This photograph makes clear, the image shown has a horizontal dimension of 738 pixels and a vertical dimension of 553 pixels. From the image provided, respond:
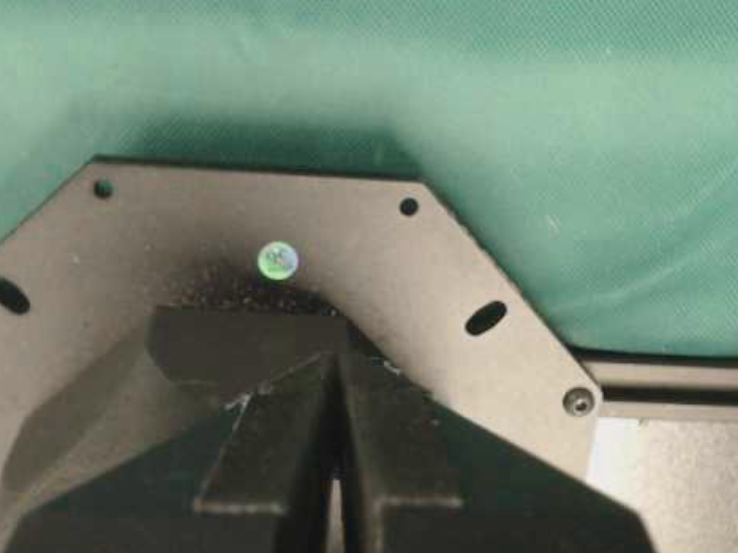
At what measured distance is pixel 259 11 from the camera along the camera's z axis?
261 mm

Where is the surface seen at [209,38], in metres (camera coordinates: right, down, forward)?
(-0.040, -0.060, 0.262)

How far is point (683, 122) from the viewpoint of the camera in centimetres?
28.2

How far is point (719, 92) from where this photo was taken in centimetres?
28.0

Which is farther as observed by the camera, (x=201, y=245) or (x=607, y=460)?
(x=607, y=460)

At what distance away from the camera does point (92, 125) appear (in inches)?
10.53

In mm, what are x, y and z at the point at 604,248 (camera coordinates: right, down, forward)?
(66, -8, 293)

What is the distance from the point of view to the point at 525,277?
0.293 m

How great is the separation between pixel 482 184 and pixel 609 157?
0.115ft

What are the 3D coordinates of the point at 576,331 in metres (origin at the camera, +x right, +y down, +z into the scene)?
(0.060, 0.016, 0.301)

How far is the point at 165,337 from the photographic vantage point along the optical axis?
252mm

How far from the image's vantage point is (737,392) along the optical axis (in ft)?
1.023

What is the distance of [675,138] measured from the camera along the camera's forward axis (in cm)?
28.3

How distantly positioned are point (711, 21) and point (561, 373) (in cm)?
10.1

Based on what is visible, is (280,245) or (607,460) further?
(607,460)

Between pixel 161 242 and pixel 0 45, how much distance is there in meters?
0.063

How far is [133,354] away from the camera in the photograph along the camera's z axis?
0.251 metres

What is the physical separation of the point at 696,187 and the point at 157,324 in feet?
0.498

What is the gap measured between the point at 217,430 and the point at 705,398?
0.755 feet

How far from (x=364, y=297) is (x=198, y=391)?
0.065 meters
